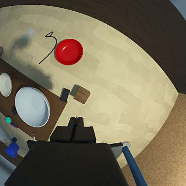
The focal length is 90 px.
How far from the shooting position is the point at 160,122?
453 millimetres

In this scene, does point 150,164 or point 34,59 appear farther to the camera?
point 150,164

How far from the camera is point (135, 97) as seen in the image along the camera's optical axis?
0.382 metres

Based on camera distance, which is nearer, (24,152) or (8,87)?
(8,87)

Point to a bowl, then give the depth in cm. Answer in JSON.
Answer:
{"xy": [69, 52], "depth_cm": 30.4}

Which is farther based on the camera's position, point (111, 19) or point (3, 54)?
point (111, 19)

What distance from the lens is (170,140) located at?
1.118 feet

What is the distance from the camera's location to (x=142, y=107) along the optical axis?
1.316 ft

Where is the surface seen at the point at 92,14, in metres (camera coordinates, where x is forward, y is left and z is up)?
(0.941, -0.020, 1.228)

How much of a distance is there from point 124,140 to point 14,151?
787 mm

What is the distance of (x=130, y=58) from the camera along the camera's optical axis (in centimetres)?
33.9

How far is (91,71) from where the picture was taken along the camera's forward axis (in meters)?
0.335

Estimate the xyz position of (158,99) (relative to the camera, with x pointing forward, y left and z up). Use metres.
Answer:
(0.404, -0.385, -0.035)

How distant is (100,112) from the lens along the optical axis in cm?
37.9

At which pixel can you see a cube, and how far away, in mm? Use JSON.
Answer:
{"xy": [82, 95], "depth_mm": 306}

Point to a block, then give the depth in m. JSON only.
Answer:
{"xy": [65, 95], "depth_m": 0.329}

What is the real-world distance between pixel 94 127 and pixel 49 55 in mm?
388

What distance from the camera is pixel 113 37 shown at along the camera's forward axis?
12.23 inches

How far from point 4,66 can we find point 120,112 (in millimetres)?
673

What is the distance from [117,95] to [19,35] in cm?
58.1
